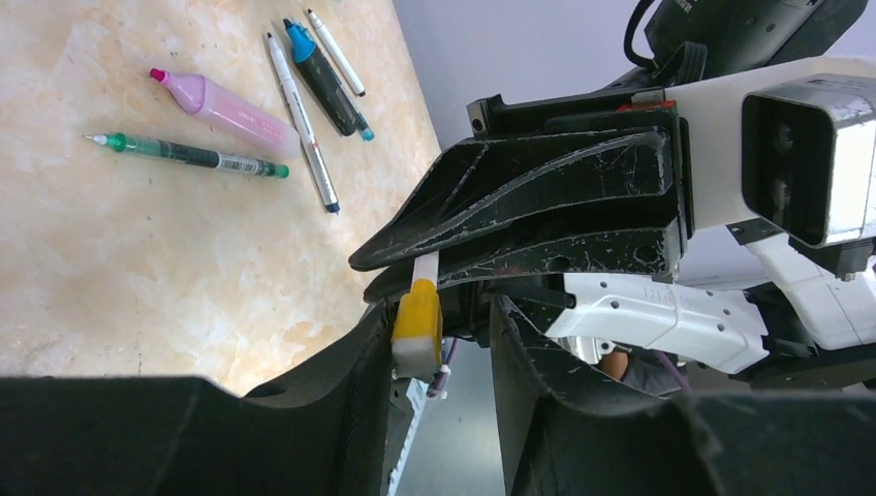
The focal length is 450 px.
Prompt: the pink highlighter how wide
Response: 2.2 cm

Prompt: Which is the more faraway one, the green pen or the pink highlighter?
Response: the pink highlighter

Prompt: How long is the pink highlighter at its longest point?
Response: 10.0 cm

